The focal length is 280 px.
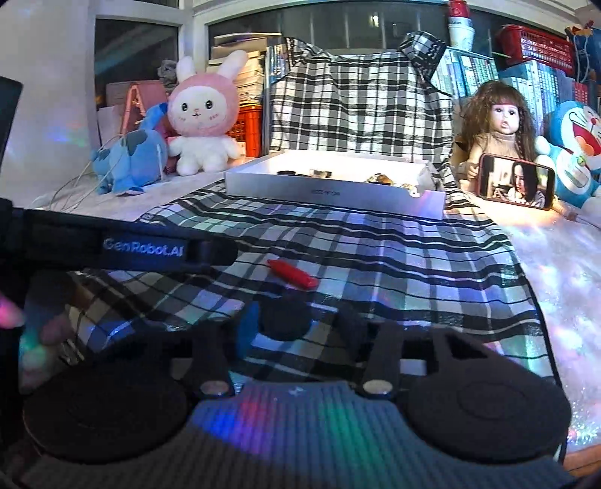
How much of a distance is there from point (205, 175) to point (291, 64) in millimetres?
323

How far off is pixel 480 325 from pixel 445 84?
0.61 m

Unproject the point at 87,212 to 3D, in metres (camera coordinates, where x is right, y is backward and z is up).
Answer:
(-0.362, -0.386, 0.046)

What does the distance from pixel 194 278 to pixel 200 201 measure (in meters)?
0.18

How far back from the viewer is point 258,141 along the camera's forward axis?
2.162ft

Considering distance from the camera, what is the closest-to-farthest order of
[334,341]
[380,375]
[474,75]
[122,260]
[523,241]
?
1. [380,375]
2. [122,260]
3. [334,341]
4. [523,241]
5. [474,75]

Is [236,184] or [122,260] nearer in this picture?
[122,260]

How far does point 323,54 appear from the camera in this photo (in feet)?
1.83

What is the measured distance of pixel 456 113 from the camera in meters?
0.46

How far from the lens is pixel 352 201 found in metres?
0.34

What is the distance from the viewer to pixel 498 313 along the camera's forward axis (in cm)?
15.7

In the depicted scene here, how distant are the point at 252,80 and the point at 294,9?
46.4cm

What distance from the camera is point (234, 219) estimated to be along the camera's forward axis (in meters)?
0.32

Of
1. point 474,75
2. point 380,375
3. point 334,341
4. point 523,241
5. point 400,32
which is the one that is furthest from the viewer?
point 400,32

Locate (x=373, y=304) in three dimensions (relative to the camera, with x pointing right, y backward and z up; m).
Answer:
(0.052, -0.180, -0.044)

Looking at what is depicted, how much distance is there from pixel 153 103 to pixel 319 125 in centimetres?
41.0

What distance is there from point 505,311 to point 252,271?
7.85 inches

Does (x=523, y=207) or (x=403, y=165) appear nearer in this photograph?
(x=523, y=207)

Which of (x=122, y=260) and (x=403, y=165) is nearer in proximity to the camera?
(x=122, y=260)

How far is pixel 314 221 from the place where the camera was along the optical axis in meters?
0.30

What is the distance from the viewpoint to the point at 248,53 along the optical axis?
594mm

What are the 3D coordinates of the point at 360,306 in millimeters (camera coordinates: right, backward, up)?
(42, -178, -45)

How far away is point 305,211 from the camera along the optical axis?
33.0 centimetres
